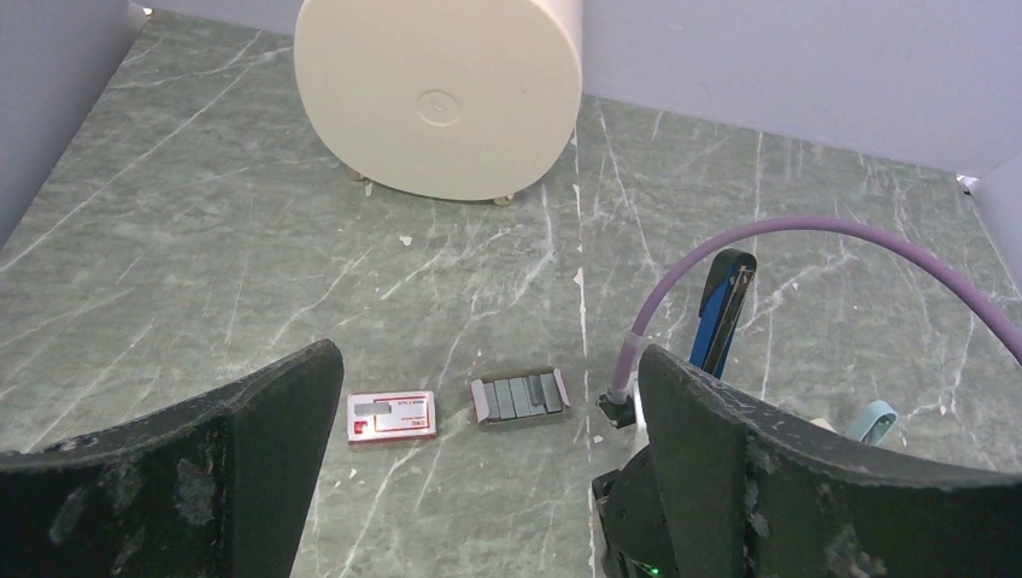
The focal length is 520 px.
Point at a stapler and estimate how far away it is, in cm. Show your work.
Position in the image: (723, 307)
Edges: (700, 304), (738, 317)
Apparent size = √((738 − 700)² + (317 − 304)²) = 40 px
True size ≈ 3.2 cm
Distance from the camera = focal length × true size ÷ apparent size = 520 × 3.2 ÷ 40 = 41.6 cm
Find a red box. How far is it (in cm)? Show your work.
Position in the image: (391, 416)
Edges: (348, 418), (435, 413)
Apparent size = √((435 − 348)² + (418 − 413)²) = 87 px
True size ≈ 6.7 cm
Distance from the camera = focal length × true size ÷ apparent size = 520 × 6.7 ÷ 87 = 40.0 cm
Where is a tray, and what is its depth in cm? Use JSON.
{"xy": [521, 395], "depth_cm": 45.4}
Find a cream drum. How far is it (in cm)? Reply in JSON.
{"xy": [440, 90], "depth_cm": 40.9}
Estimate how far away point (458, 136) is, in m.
0.452
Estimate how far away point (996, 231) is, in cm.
76.2
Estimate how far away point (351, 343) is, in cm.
45.1
